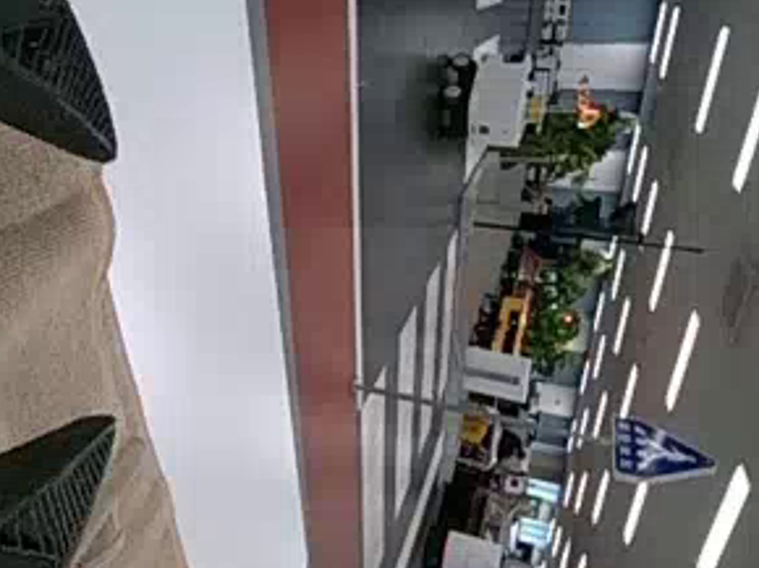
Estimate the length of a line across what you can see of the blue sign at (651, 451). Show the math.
Real size ≈ 41.0 cm
Edges: (616, 451), (700, 451)
Size in pixels = 700 − 616 = 84 px
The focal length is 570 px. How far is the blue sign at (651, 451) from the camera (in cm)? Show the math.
Distance = focal length × real size ÷ size in pixels = 570 × 41.0 ÷ 84 = 278.2 cm
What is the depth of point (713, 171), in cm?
635.5
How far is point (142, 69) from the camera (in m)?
0.35
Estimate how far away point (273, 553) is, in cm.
66.0
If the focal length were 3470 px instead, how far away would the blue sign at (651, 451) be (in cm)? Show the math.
Distance = focal length × real size ÷ size in pixels = 3470 × 41.0 ÷ 84 = 1693.7 cm
